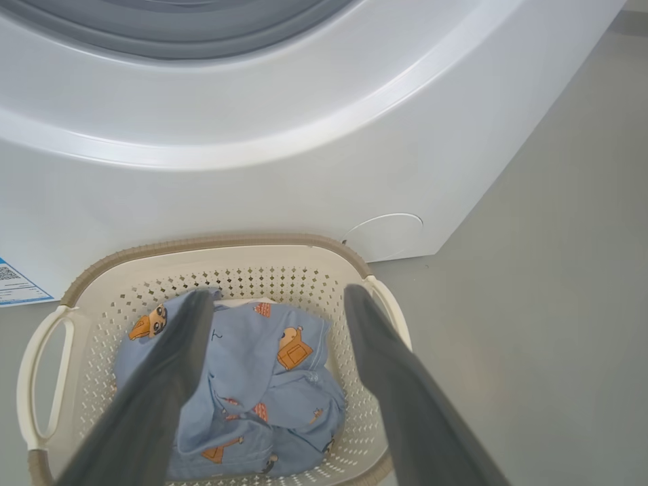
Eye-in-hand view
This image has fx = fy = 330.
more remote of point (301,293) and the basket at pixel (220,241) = point (301,293)
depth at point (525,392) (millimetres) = 423
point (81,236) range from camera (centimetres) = 28.3
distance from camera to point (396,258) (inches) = 18.8
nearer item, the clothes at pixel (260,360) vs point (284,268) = clothes at pixel (260,360)
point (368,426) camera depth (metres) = 0.296
